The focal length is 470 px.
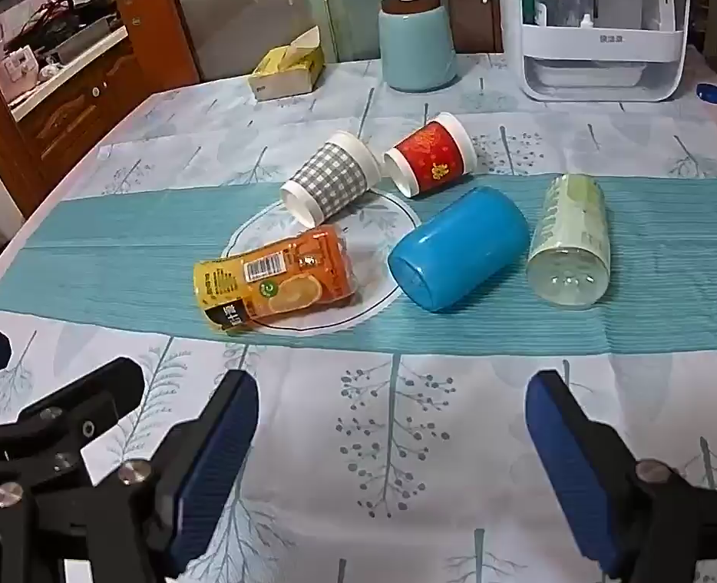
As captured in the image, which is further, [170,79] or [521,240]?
[170,79]

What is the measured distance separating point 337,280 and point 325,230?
43 millimetres

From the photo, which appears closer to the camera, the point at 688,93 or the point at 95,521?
the point at 95,521

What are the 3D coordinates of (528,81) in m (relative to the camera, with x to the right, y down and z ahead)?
(0.230, -0.285, 0.563)

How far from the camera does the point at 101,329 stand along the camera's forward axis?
0.439 metres

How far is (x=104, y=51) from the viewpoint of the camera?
152.9 cm

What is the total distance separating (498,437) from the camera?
29.9 centimetres

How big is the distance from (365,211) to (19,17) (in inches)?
86.64

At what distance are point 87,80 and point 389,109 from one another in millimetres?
1519

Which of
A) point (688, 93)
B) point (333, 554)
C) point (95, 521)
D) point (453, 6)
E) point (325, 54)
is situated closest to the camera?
point (95, 521)

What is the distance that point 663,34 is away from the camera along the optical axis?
1.463ft

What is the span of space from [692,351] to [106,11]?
2.360 m

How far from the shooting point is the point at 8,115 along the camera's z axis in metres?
1.094

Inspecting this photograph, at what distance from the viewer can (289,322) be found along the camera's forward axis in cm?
40.3

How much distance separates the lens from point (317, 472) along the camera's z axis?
0.308m

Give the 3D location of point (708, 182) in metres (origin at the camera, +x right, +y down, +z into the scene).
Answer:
(0.396, -0.117, 0.415)

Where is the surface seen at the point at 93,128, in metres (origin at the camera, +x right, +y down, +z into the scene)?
(-1.053, -0.609, 1.550)

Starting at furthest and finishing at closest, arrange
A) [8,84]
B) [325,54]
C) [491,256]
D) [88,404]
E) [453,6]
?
[8,84] → [325,54] → [453,6] → [491,256] → [88,404]

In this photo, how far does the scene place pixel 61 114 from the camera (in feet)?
4.538

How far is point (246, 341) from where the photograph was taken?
39.8 cm

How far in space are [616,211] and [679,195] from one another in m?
0.088

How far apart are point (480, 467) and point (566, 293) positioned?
0.156m

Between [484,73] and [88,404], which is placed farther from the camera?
[484,73]
